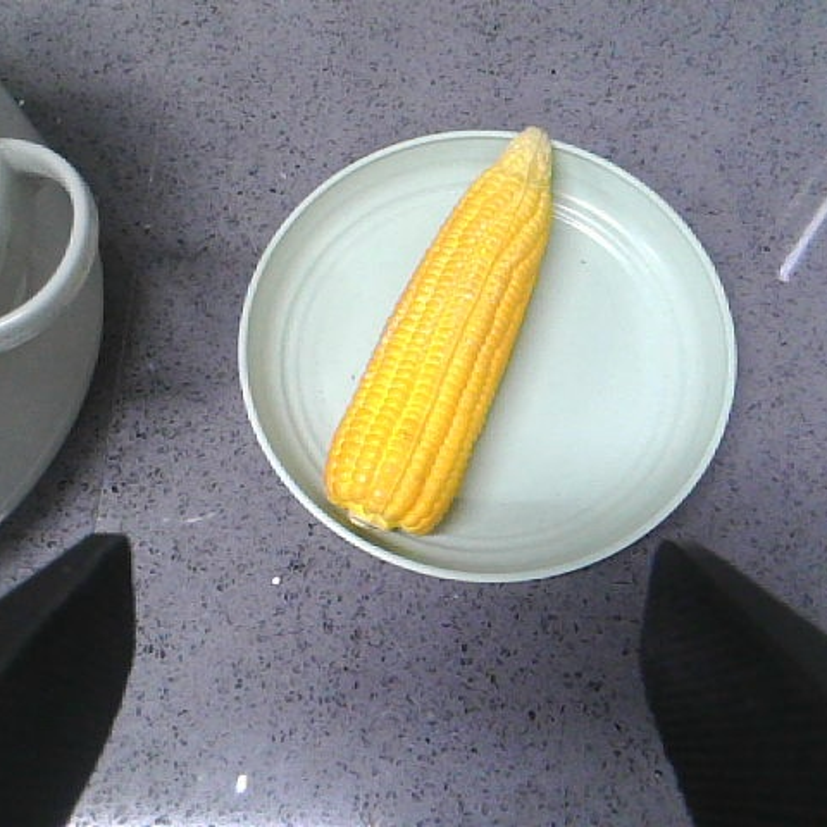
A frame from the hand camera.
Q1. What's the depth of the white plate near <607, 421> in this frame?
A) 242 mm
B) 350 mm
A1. B

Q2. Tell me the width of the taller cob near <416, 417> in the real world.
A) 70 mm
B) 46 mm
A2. B

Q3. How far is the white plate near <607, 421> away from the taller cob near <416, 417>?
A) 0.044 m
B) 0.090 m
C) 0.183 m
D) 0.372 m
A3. B

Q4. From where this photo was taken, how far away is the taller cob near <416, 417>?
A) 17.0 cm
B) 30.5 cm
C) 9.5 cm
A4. B

